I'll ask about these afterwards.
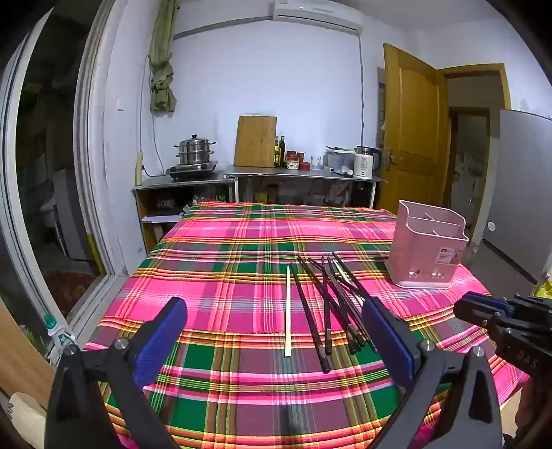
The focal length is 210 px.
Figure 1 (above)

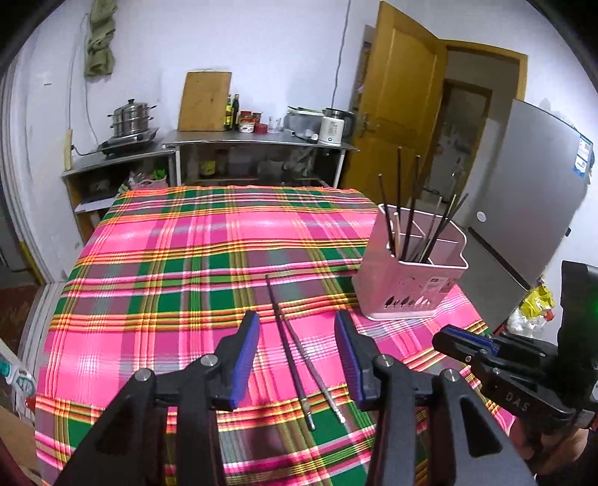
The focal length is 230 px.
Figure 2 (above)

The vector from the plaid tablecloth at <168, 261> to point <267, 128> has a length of 142.0cm.
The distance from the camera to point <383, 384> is 6.9cm.
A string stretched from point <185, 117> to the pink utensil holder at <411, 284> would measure 160.9cm.
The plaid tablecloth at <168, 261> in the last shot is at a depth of 34.1cm.
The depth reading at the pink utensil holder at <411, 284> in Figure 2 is 28.0cm.
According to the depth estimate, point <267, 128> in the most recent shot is 143.2cm from the camera.
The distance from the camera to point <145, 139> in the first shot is 125.1cm.
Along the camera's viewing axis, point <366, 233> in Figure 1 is 54.5cm out.
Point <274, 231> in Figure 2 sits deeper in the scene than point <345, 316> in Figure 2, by 33.8cm.
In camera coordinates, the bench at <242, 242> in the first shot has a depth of 48.1cm.
